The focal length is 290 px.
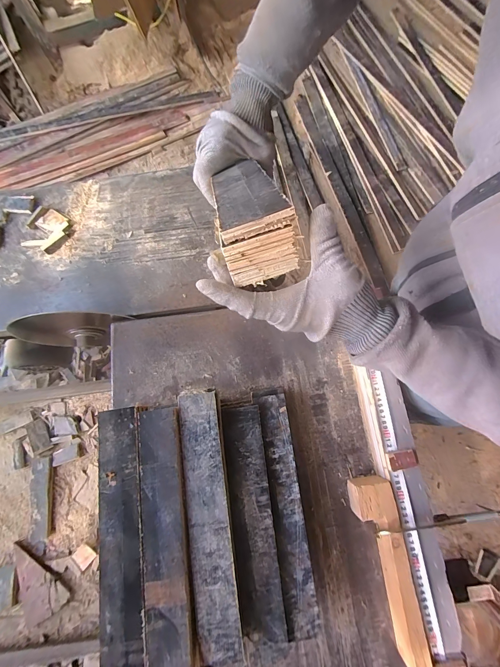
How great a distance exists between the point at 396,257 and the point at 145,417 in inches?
56.40

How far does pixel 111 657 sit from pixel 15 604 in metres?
0.323

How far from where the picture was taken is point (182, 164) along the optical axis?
1732 millimetres

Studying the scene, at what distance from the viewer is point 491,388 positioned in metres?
0.251

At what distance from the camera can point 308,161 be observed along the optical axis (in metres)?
1.663

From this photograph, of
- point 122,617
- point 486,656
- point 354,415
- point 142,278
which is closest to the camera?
point 122,617

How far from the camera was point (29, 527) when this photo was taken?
1.962 ft

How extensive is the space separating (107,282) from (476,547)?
5.348 feet

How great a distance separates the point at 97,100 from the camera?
65.75 inches

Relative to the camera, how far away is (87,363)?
107.5 cm

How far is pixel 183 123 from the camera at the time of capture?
1774 millimetres

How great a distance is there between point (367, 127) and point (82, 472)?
216.0cm

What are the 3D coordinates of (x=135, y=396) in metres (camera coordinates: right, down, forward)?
(-0.236, 0.130, 0.593)

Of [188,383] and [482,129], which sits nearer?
[482,129]

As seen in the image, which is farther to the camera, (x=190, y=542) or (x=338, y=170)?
(x=338, y=170)

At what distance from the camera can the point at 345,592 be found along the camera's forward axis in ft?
1.665

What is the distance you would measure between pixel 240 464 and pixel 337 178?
1.636m

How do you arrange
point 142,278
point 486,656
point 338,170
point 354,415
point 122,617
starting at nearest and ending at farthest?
point 122,617 < point 354,415 < point 142,278 < point 486,656 < point 338,170

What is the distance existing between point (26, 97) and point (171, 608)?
254.7cm

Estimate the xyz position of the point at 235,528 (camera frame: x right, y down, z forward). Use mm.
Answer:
(-23, 315, 464)

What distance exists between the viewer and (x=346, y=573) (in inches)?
20.31

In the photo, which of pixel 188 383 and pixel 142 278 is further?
pixel 142 278

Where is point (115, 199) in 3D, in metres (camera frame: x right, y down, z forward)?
(-0.342, -0.340, 0.728)
